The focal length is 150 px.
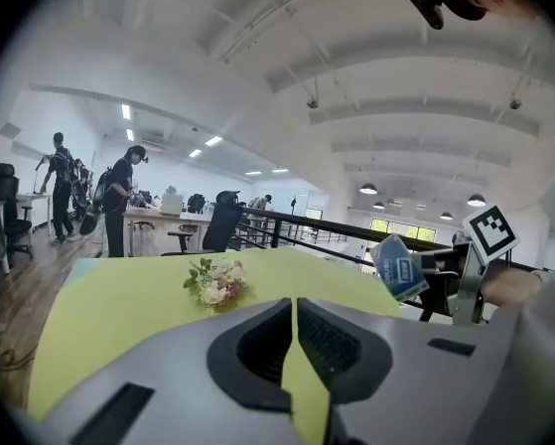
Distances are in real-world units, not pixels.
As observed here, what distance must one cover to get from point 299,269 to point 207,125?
2486 millimetres

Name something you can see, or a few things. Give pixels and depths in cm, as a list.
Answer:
- blue box [399,267]: 14.9 cm

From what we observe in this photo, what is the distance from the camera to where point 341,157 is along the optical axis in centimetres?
497.1

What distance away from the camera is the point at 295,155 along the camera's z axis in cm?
363.1

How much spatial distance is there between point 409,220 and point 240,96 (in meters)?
6.89

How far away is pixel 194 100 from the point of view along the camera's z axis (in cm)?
175.3

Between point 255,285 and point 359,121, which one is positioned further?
point 359,121

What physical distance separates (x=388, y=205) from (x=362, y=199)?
1135 millimetres

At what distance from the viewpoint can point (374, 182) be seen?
5423mm

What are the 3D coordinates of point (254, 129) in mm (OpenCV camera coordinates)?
(-462, -1790, 2642)

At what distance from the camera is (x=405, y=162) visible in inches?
147.90

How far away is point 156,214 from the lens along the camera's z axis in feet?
5.18

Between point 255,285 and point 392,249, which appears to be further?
point 255,285

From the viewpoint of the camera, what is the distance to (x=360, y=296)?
0.48m

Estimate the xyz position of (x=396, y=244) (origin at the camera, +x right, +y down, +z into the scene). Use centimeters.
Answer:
(15.3, 2.8, 15.8)

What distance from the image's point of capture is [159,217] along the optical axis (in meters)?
1.50

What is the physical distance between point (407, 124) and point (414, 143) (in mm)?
773

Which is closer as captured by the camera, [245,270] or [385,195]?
[245,270]
